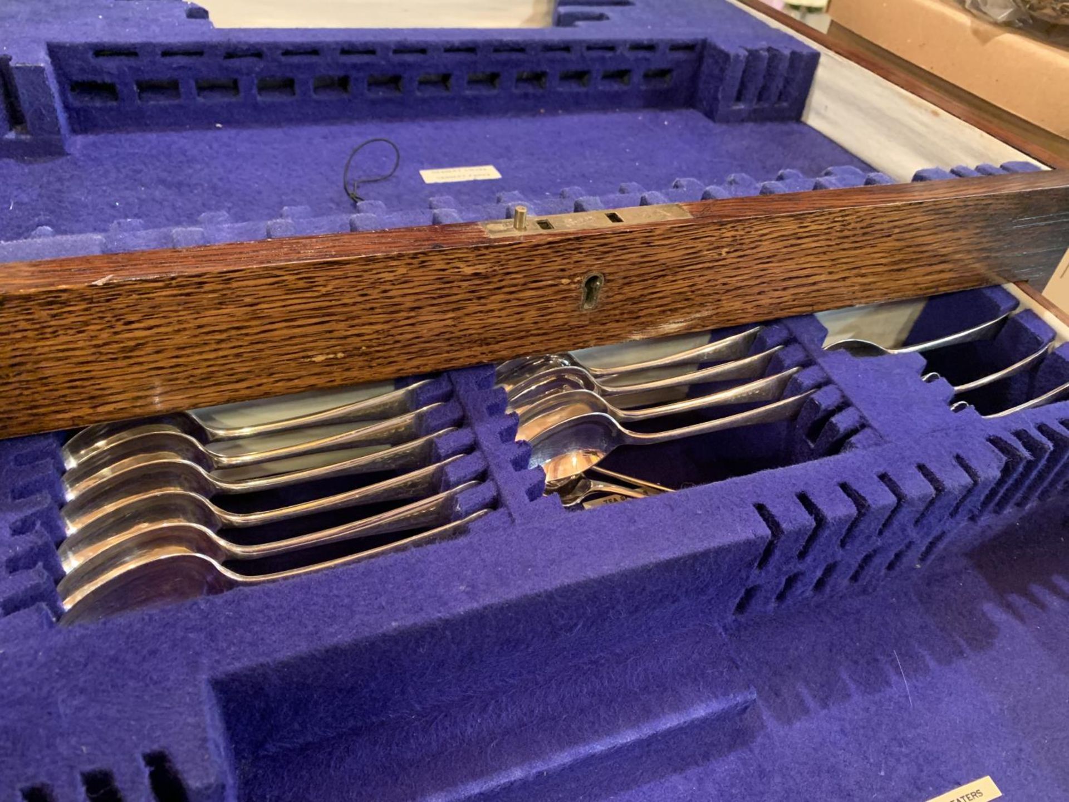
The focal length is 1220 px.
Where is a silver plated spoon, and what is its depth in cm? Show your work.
Location: (201, 575)
Opposite edges: (63, 597), (486, 510)
Size in pixels = √((486 − 63)² + (597 − 510)²) = 432 px
Physical size ≈ 16.6 cm
Distance from the camera = focal length × physical size / size in pixels = 1220 × 16.6 / 432 = 46.9 cm
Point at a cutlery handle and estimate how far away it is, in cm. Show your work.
Location: (359, 555)
Opposite edges: (231, 583), (488, 512)
Size in pixels = √((488 − 231)² + (583 − 512)²) = 267 px
Physical size ≈ 10.4 cm
Distance from the camera = focal length × physical size / size in pixels = 1220 × 10.4 / 267 = 47.5 cm
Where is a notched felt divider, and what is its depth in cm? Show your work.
Location: (868, 520)
Opposite edges: (737, 597), (996, 458)
Size in pixels = √((996 − 737)² + (597 − 458)²) = 294 px
Physical size ≈ 12.3 cm
Distance from the camera = focal length × physical size / size in pixels = 1220 × 12.3 / 294 = 51.0 cm
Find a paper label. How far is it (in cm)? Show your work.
Location: (460, 174)
Opposite edges: (420, 176), (500, 174)
Size in pixels = √((500 − 420)² + (176 − 174)²) = 80 px
Physical size ≈ 4.8 cm
Distance from the camera = focal length × physical size / size in pixels = 1220 × 4.8 / 80 = 73.2 cm
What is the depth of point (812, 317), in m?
0.597
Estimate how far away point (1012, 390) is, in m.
0.621
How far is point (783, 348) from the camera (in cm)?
58.4
